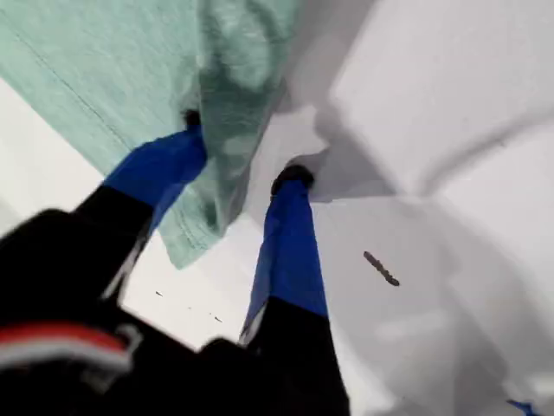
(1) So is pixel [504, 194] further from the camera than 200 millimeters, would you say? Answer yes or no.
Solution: no
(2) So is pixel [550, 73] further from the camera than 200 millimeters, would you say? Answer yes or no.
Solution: no
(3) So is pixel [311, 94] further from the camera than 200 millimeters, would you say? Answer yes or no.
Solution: no
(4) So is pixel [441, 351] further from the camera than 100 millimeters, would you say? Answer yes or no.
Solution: yes
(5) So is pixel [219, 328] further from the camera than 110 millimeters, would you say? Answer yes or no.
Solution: yes
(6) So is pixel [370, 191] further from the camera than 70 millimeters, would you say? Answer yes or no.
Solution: yes
